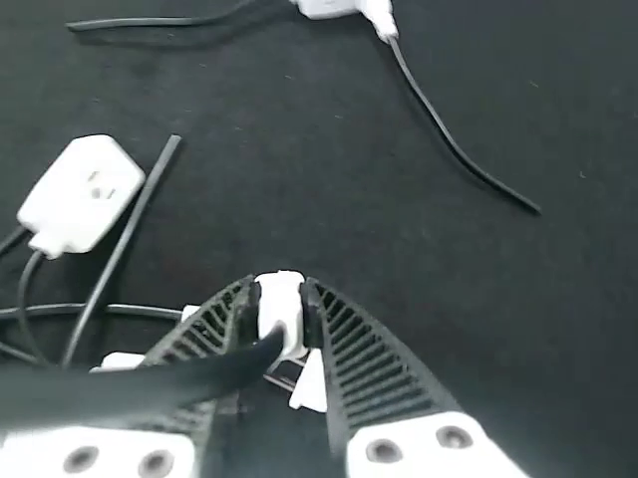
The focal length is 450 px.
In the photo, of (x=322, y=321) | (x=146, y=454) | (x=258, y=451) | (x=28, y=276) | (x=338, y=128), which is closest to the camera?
(x=146, y=454)

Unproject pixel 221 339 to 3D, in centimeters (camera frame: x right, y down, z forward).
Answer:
(-2.1, 2.5, 10.5)

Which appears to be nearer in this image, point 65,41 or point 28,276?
point 28,276

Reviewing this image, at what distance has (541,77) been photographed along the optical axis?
0.26 metres

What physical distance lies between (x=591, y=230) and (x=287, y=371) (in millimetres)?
163

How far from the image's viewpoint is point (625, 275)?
215mm

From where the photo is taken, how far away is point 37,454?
0.07 metres

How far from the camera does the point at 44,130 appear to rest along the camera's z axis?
241 millimetres

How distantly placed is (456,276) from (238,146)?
12.8 centimetres

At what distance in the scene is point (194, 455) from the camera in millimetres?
73

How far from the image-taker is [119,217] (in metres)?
0.22

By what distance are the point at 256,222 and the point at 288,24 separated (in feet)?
0.43

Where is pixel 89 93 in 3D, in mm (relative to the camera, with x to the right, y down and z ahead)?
(-124, -77, 251)

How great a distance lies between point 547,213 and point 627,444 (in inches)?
4.20

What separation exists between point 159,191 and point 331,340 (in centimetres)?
15.3

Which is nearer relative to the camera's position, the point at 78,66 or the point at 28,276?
the point at 28,276

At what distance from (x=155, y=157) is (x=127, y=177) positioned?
0.090 ft

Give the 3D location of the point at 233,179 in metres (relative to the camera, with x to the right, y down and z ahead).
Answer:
(-0.041, -0.027, 0.232)

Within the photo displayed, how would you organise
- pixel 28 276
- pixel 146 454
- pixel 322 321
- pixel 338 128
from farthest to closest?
pixel 338 128 → pixel 28 276 → pixel 322 321 → pixel 146 454

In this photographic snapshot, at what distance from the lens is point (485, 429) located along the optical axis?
189 mm

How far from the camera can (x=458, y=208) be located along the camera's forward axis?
0.23 meters

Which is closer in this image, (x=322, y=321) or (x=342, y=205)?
(x=322, y=321)

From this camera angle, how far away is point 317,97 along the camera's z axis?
0.25 metres
